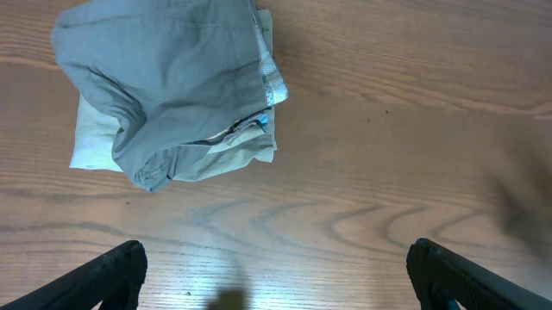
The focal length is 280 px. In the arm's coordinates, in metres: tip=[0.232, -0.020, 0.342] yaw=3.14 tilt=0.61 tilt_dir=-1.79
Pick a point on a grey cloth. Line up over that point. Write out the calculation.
Grey cloth: at (158, 57)
Where the gripper would land: (243, 206)
Error right in the picture ≈ -0.124 m
Error up in the picture ≈ 0.206 m
Picture right, in the arm's axes = (cos(yaw), sin(yaw)) = (cos(3.14), sin(3.14)) = (-1.000, 0.002)
Picture up, in the arm's axes = (-sin(yaw), cos(yaw)) = (-0.002, -1.000)
Move = error right × picture right + error up × picture up = -0.124 × (-1.000, 0.002) + 0.206 × (-0.002, -1.000) = (0.124, -0.206) m
New position = tip + move = (0.232, -0.020) + (0.124, -0.206) = (0.356, -0.226) m
Length of the move = √(0.124² + (-0.206)²) = 0.240 m
Lined up before the move (within 0.02 m)? 0.240 ≥ 0.02, so no
